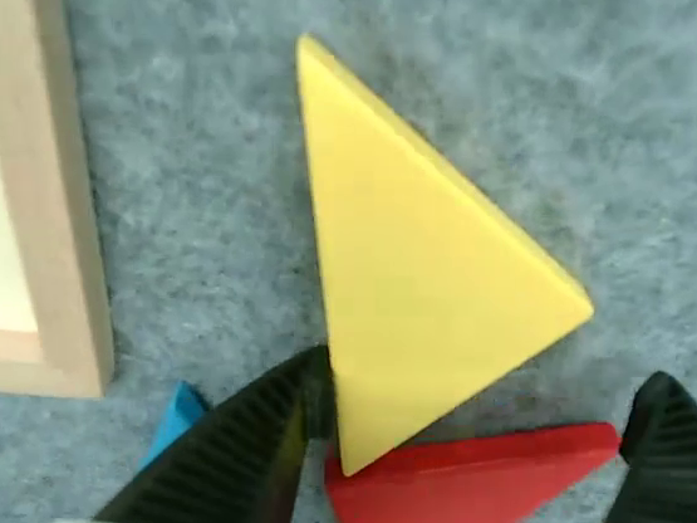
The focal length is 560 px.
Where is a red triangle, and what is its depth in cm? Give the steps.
Pixel: (455, 489)
Edge pixels: (334, 510), (571, 485)
Size in the image = sqrt((571 - 334)**2 + (510 - 485)**2) = 238 px
Actual size ~ 5.5 cm
Depth = focal length * actual size / size in the image = 560 * 5.5 / 238 = 12.9 cm
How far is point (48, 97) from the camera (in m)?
0.079
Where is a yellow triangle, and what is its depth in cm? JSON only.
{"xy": [417, 270], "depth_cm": 9.3}
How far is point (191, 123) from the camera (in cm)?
9.0
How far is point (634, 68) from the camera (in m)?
0.086
